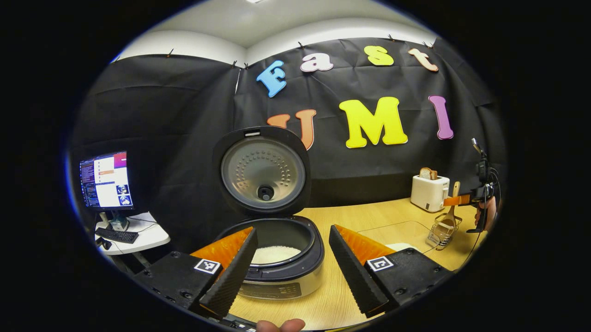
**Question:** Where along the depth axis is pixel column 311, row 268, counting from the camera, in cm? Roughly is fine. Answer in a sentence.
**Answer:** Seen from the camera, pixel column 311, row 268 lies at a depth of 16 centimetres.

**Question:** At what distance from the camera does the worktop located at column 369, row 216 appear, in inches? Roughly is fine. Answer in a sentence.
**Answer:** The worktop located at column 369, row 216 sits 21 inches from the camera.

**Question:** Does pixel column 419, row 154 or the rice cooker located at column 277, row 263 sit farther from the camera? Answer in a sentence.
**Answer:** In this photo, of pixel column 419, row 154 and the rice cooker located at column 277, row 263, the more distant one is pixel column 419, row 154.

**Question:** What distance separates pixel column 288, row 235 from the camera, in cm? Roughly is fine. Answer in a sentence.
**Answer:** In this image, the depth of pixel column 288, row 235 is roughly 32 centimetres.

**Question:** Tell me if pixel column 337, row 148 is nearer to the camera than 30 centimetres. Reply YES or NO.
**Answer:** NO.

